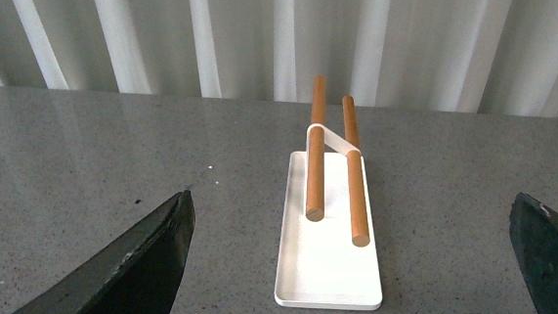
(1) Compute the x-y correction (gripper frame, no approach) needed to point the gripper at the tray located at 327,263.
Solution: Right 0.8 centimetres, then down 27.0 centimetres
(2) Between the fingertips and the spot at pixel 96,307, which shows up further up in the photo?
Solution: The fingertips
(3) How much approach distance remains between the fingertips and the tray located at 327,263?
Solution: Approx. 21.3 centimetres
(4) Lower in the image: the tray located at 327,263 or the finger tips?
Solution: The tray located at 327,263
